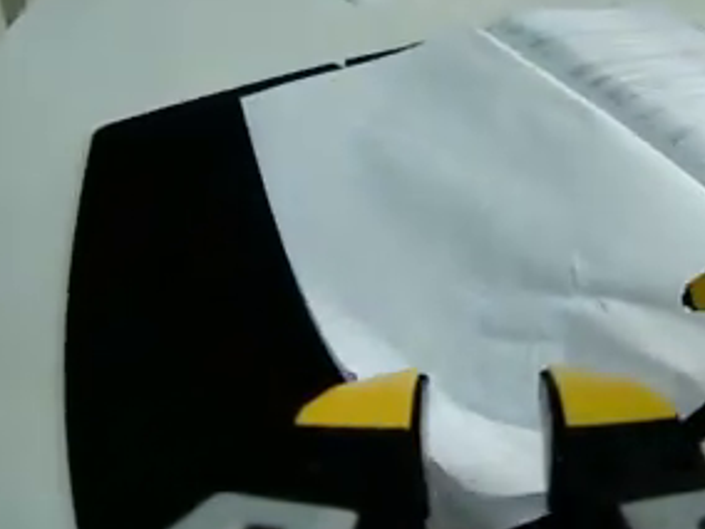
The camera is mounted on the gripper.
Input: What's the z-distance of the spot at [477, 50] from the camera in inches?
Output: 12.8 inches
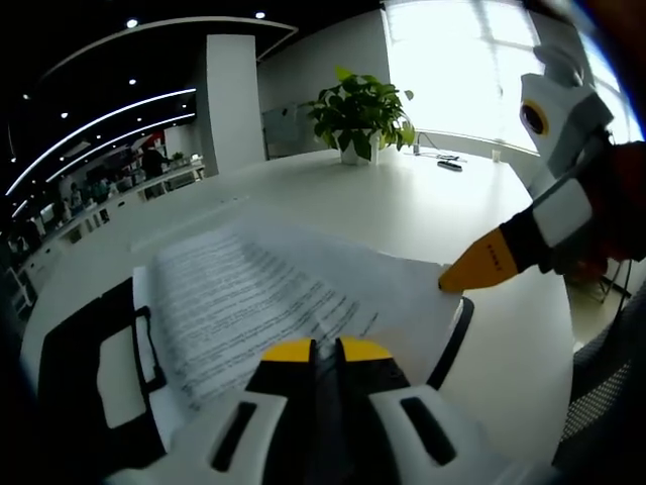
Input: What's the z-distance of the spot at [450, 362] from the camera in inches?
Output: 4.0 inches
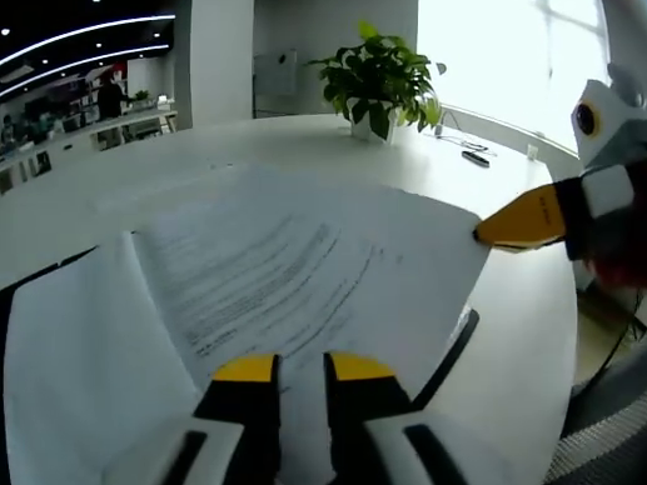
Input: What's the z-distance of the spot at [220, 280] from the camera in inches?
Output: 7.7 inches
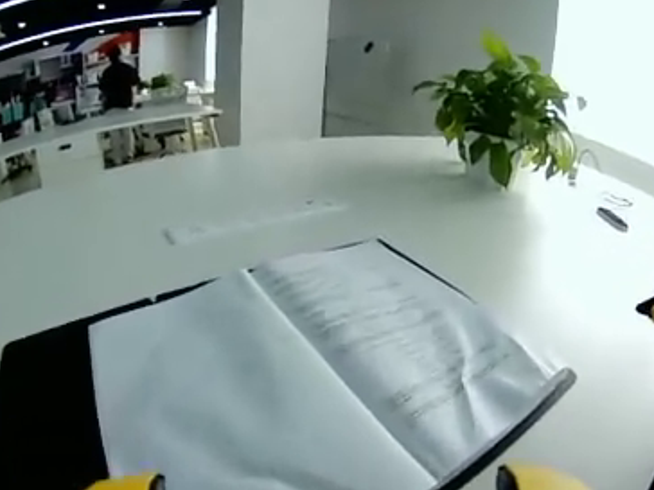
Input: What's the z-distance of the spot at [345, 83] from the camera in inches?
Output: 138.6 inches
